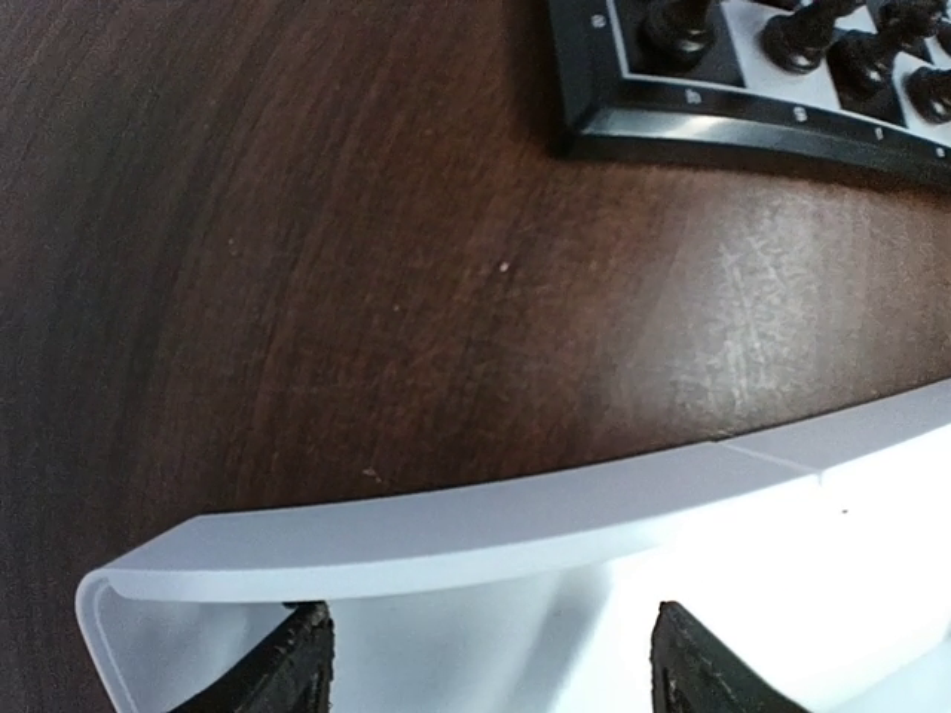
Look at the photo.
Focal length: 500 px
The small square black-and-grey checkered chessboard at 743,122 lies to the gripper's right.
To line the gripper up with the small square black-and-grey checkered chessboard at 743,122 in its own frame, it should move 5.8 cm to the right and 10.0 cm up.
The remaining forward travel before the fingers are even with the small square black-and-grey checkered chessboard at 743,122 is 5.0 cm.
